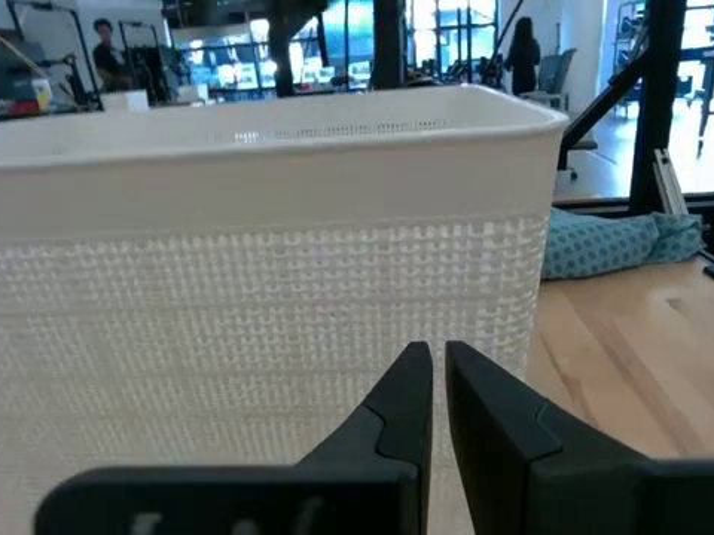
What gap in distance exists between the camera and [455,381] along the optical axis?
90 millimetres

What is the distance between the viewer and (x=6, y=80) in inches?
145.15

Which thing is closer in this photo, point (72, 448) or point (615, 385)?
point (72, 448)

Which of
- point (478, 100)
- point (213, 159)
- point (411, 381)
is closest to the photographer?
point (411, 381)

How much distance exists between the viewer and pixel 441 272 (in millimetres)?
143

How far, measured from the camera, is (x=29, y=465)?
7.52 inches

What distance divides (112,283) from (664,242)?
1.974 ft

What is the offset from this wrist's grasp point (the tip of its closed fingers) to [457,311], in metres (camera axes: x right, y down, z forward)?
(0.014, -0.007, 0.040)

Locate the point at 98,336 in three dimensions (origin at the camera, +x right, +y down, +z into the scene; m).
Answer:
(-0.084, 0.022, 0.161)

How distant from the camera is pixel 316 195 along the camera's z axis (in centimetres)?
13.4

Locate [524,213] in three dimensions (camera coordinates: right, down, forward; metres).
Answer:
(0.047, -0.015, 0.133)

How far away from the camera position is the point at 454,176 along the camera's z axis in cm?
12.9

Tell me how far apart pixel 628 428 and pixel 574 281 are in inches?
9.70

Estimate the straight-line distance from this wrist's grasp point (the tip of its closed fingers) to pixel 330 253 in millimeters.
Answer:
48

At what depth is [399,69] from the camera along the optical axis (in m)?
0.656

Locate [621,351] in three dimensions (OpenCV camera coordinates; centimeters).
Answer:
(22.6, 7.2, 39.5)

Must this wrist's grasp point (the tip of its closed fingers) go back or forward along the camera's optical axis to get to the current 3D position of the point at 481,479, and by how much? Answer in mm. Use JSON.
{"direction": "back", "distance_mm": 32}

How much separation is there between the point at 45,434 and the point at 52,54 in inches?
187.41

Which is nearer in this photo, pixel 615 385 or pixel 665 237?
pixel 615 385

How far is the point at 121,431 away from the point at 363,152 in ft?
0.447

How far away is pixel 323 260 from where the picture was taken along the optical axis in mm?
143

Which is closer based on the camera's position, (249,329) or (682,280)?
(249,329)

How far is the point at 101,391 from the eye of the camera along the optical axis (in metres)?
0.171

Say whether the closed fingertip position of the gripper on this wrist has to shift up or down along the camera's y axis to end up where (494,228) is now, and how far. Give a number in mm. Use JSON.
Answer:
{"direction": "up", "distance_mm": 32}

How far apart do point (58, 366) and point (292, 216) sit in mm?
100

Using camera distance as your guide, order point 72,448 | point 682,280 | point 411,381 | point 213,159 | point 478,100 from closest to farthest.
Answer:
point 411,381, point 213,159, point 72,448, point 478,100, point 682,280
